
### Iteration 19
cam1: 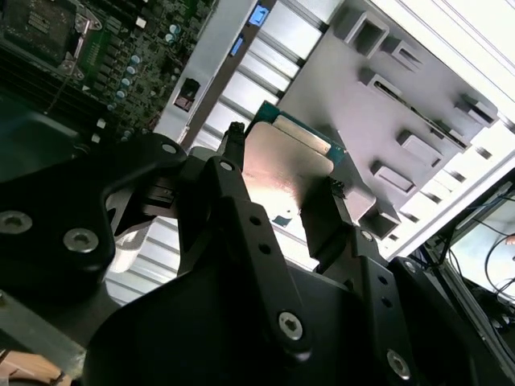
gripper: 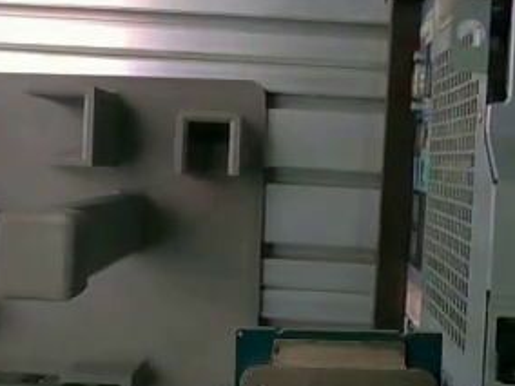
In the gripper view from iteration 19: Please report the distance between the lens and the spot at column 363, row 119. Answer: 14.9 in
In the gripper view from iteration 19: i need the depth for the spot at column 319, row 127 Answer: 15.0 in

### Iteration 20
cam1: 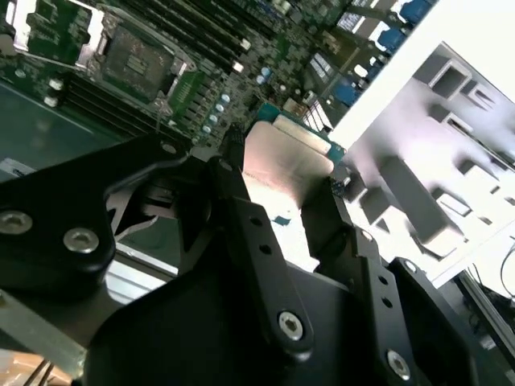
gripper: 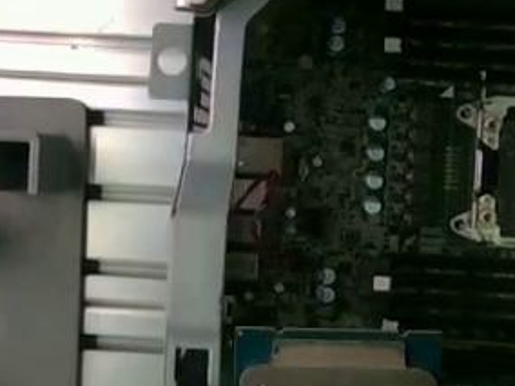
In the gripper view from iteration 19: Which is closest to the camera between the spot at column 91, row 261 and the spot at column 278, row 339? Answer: the spot at column 278, row 339
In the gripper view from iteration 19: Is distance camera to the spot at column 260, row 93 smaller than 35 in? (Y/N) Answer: Y

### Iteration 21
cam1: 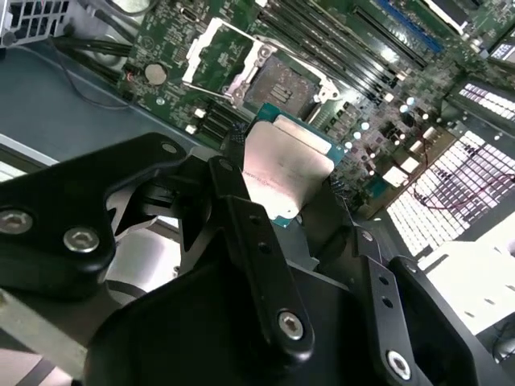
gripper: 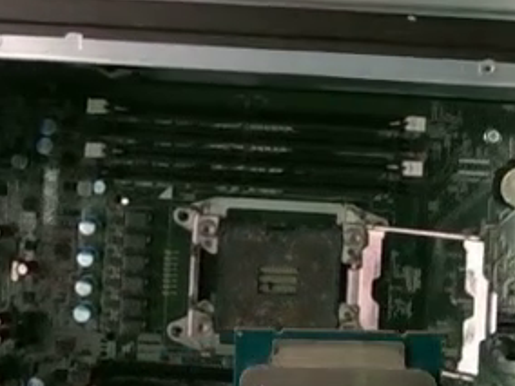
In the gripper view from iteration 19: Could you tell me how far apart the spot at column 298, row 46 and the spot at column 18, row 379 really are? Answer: 8.8 in
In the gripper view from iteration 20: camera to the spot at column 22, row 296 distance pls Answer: 15.3 in
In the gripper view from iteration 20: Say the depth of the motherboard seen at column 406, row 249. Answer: 14.2 in
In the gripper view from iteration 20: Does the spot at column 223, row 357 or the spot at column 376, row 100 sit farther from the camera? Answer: the spot at column 376, row 100
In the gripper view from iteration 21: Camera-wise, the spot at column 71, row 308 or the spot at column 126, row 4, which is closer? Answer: the spot at column 126, row 4
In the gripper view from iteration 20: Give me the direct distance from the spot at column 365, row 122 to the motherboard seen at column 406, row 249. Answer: 2.6 in
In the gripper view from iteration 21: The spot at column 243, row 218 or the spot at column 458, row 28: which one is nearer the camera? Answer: the spot at column 458, row 28
